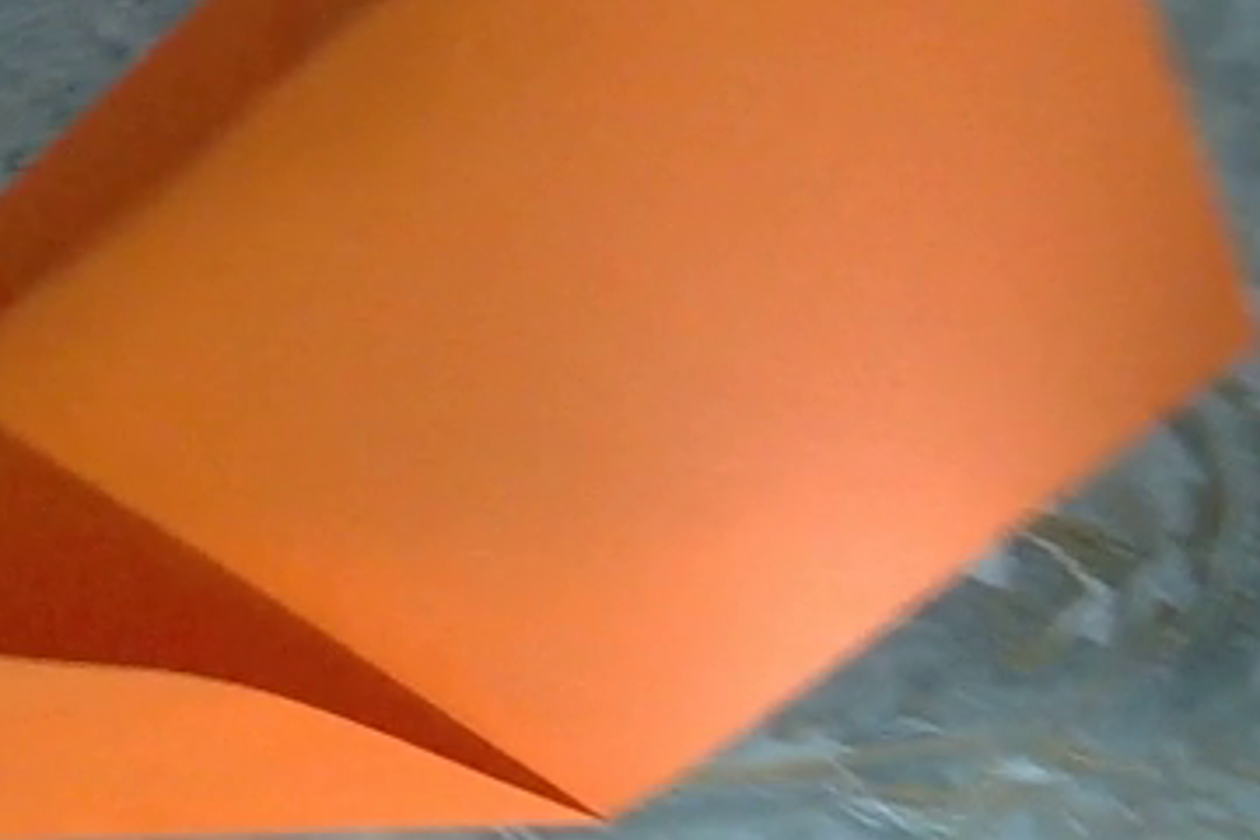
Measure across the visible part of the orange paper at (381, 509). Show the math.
Real span ≈ 10.3 cm
Edges: (93, 109), (603, 816)
Span in pixels = sqrt((603 - 93)^2 + (816 - 109)^2) = 872 px
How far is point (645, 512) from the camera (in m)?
0.147
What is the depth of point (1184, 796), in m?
0.191
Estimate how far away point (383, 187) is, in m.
0.120
